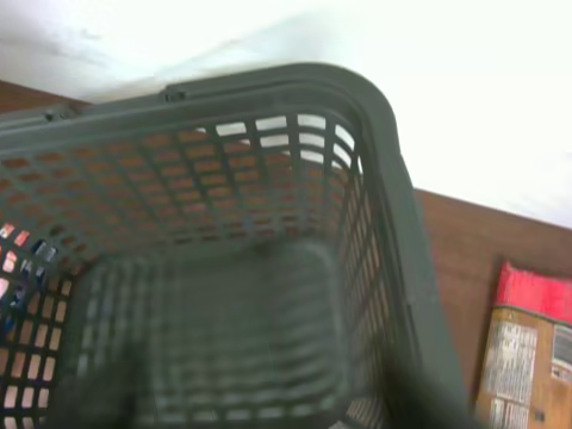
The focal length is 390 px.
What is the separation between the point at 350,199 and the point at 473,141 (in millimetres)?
193

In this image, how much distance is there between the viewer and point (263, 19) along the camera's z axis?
41.7 centimetres

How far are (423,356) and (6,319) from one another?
0.429 metres

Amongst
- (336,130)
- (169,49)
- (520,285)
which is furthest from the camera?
(169,49)

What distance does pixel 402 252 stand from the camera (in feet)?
0.754

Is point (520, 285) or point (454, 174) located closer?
point (520, 285)

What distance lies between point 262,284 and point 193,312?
0.095 m

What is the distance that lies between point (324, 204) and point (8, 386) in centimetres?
39.6

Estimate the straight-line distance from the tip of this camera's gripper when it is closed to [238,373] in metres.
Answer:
0.386

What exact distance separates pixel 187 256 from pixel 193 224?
65 millimetres

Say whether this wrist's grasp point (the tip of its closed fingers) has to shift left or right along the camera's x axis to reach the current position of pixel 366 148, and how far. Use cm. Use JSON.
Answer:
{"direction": "right", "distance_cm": 6.3}

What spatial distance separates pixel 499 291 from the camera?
471mm

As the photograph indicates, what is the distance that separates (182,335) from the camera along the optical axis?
0.474 meters

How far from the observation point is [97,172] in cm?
38.2

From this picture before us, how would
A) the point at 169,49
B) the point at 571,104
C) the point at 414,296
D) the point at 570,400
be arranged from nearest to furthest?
the point at 414,296
the point at 571,104
the point at 570,400
the point at 169,49

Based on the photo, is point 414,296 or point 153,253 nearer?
point 414,296

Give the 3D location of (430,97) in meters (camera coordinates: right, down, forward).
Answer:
(0.155, -0.126, 0.423)

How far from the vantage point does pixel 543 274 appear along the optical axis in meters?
0.471

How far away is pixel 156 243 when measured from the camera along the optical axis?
508 millimetres

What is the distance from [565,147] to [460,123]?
0.103 meters

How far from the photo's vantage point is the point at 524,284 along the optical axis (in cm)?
46.1

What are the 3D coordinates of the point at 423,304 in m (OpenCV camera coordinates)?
(0.074, 0.049, 0.214)

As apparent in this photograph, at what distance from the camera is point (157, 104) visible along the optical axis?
0.323 metres

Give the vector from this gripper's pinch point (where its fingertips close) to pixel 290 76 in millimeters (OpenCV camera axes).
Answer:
(8, -146, 218)

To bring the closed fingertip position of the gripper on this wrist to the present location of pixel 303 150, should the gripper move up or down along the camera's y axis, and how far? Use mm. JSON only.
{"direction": "up", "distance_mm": 96}

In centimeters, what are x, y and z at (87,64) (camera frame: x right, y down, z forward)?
(-33.3, -25.1, 62.6)
